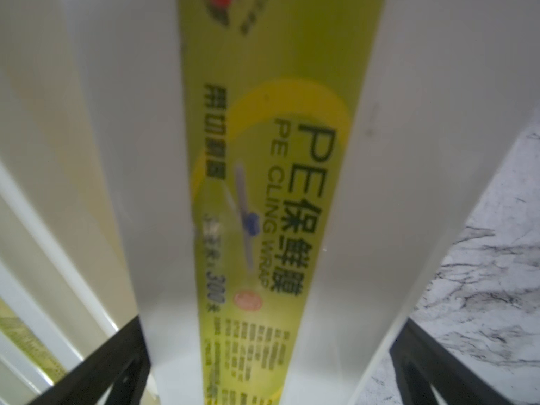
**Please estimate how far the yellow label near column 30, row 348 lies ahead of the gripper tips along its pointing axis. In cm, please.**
2.3 centimeters

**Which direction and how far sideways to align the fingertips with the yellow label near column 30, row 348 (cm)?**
14.3 centimeters to the left

